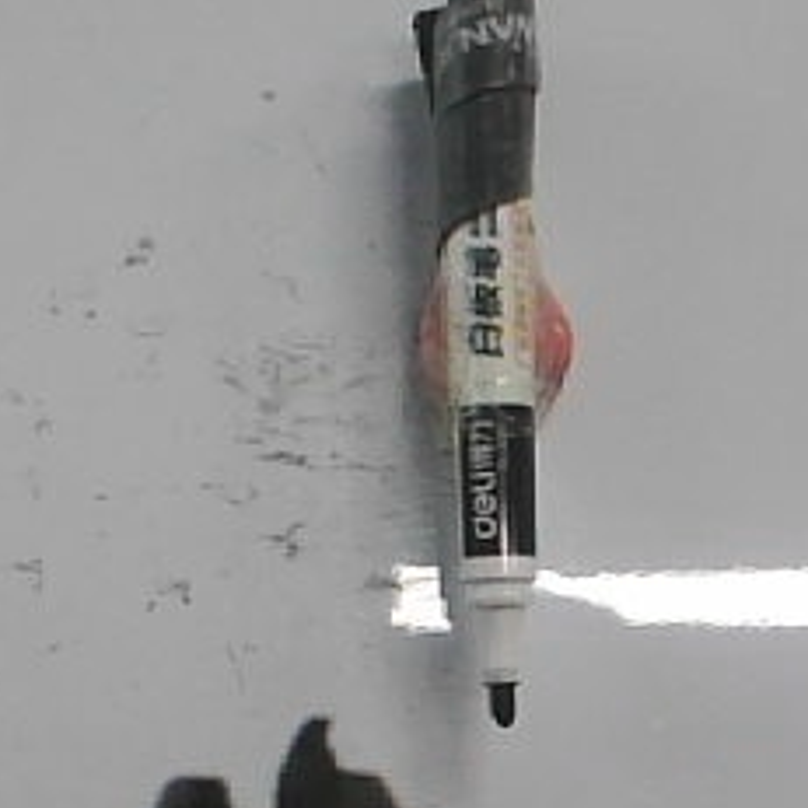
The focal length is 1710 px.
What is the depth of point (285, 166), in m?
0.343
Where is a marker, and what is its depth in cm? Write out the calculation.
Pixel: (494, 337)
Edge pixels: (426, 362), (572, 346)
Size in pixels = √((572 - 426)² + (362 - 346)²) = 147 px
Physical size ≈ 2.8 cm
Distance from the camera = focal length · physical size / size in pixels = 1710 · 2.8 / 147 = 32.6 cm
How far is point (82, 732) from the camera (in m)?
0.330
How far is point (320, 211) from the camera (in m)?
0.342
